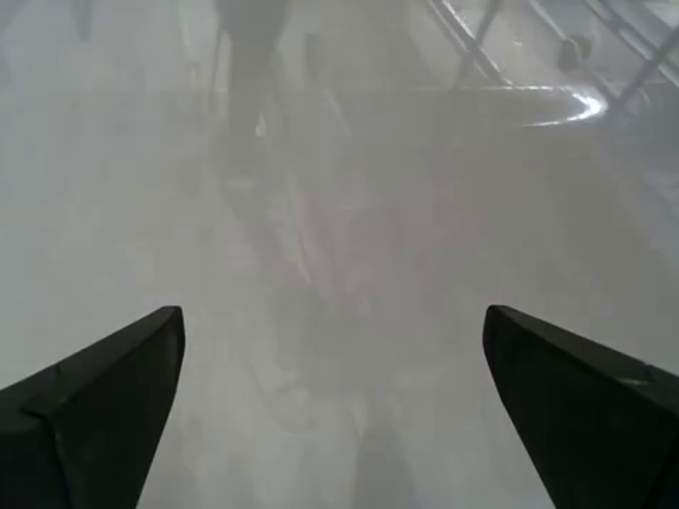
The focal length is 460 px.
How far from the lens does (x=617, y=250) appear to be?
0.215 m

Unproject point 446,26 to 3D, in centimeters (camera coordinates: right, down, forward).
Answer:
(6.9, -14.9, 30.6)

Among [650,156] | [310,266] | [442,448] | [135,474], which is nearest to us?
[135,474]

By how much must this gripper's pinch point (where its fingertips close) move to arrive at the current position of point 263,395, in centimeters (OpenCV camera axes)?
(-2.6, 2.7, 3.8)

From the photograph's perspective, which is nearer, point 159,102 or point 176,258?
point 176,258

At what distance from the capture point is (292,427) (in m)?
0.143

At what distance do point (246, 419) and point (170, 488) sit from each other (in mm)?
29

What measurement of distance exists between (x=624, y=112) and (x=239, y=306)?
25.6 centimetres

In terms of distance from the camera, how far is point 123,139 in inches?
7.82

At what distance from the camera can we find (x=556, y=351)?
8.6cm

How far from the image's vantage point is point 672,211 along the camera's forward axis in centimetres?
23.9

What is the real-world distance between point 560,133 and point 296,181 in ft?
0.502

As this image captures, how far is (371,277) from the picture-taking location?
0.596ft

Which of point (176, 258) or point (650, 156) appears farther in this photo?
point (650, 156)

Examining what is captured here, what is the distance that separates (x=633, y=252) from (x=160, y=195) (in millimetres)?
208

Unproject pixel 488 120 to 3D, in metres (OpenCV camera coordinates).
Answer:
(0.079, -0.072, 0.254)

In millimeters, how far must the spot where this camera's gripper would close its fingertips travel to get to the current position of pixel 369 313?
64

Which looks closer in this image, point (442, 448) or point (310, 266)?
point (442, 448)

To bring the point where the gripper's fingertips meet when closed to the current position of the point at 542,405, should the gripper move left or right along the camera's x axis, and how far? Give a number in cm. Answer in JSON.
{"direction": "right", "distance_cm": 3.7}

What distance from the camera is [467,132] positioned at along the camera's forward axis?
246 millimetres

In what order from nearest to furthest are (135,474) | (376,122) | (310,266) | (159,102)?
1. (135,474)
2. (310,266)
3. (159,102)
4. (376,122)

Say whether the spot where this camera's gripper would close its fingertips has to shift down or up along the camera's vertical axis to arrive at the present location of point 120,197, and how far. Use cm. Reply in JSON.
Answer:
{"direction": "up", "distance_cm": 4.2}

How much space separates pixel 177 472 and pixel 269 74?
197 millimetres

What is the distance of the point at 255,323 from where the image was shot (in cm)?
16.1

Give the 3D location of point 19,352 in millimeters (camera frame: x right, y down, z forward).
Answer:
(-103, 32, 139)

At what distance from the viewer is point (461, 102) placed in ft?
0.852

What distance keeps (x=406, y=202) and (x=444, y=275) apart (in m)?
0.039
